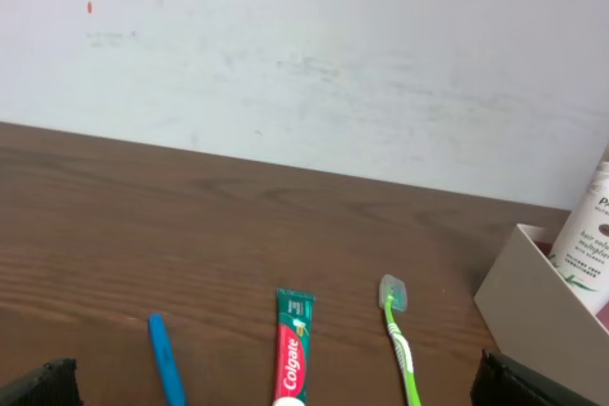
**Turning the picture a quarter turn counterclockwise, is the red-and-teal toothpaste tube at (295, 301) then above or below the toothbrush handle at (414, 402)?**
Below

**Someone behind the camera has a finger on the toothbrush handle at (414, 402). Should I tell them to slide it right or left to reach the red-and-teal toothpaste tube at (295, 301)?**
Left

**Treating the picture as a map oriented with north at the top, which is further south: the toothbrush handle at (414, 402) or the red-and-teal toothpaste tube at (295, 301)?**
The toothbrush handle

